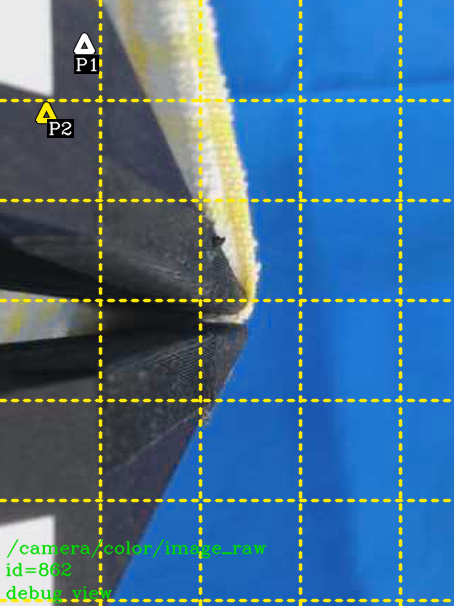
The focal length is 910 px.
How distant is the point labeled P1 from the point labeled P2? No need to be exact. approx 8 mm
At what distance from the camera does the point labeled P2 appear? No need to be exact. Approximately 86 mm.
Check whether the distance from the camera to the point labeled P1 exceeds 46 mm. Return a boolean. true
